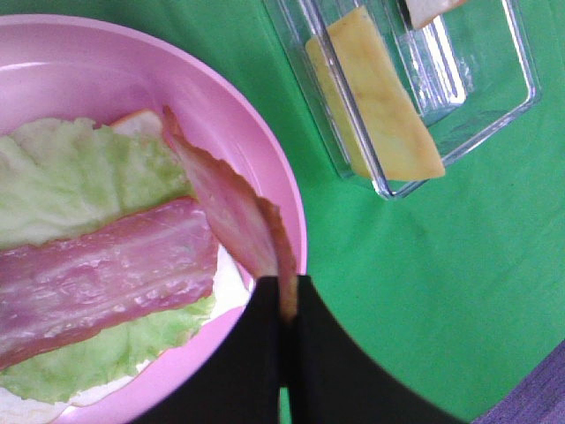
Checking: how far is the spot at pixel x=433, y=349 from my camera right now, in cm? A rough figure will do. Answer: About 31 centimeters
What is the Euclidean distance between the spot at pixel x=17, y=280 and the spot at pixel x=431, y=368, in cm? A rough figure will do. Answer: About 27 centimeters
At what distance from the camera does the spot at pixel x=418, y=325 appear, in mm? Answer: About 305 millimeters
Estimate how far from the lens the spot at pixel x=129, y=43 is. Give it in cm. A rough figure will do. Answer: About 18 centimeters
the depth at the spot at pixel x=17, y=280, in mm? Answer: About 171 millimeters
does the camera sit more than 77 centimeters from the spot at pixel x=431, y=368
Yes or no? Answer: No
